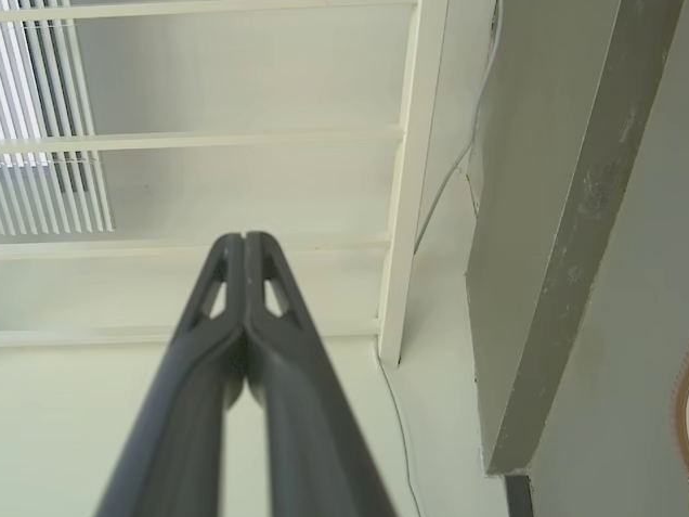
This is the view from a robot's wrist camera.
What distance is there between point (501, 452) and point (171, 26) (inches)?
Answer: 37.1 in
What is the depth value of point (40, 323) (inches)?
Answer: 37.2 in
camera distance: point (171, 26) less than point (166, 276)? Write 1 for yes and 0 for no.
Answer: 1
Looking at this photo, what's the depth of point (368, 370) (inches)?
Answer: 40.9 in
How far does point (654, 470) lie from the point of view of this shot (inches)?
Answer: 29.6 in
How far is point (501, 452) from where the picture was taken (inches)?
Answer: 40.4 in
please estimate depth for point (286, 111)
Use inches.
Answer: 39.3 in
